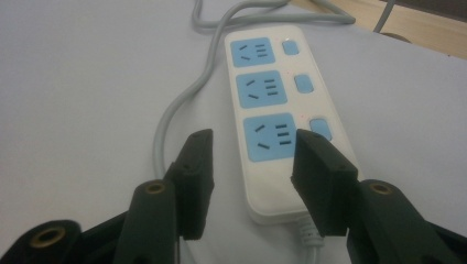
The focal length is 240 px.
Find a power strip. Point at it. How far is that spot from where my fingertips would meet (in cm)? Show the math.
Where the fingertips would meet: at (252, 145), depth ≈ 11.2 cm
Power strip: at (282, 102), depth ≈ 17.2 cm
Ahead = object depth - fingertip depth = 17.2 - 11.2 = 6.0 cm
Right of the fingertips ≈ 2.7 cm
Down from the fingertips ≈ -2.7 cm
Distance = √(ahead² + right² + down²) = √(6.0² + 2.7² + (-2.7)²) = 7.1 cm
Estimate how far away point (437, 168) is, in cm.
17.0
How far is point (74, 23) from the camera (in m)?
0.298
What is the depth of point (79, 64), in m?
0.258
